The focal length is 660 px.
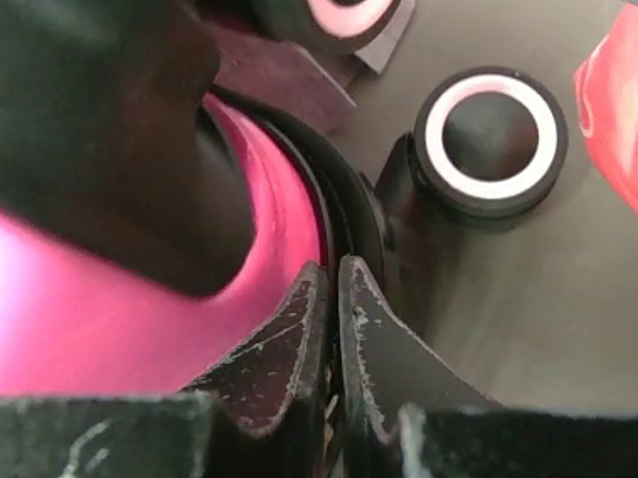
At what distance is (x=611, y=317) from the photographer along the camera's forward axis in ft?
0.781

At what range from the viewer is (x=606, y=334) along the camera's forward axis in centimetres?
23.7

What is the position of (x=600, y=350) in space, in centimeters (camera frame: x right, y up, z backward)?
(10.2, -4.0, -23.7)

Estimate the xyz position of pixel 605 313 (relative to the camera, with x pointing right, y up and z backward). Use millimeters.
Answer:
(105, -27, -239)

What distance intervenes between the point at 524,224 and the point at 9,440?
0.246m

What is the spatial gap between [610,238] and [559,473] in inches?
9.26

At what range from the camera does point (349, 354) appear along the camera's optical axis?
9.4 centimetres

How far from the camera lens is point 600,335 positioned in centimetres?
23.8

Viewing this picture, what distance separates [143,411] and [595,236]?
9.52 inches

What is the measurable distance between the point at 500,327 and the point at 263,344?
0.176 metres

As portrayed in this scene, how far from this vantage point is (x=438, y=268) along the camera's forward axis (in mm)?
268

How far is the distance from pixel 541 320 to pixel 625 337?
3.0 cm

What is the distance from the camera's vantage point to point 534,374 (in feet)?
0.800

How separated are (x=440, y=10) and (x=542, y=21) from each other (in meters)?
0.049

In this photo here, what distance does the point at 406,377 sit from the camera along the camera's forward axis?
0.274 ft

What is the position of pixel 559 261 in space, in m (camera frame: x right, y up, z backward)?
(0.093, -0.009, -0.250)

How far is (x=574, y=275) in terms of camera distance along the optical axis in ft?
0.810

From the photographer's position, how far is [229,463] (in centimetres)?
3.7
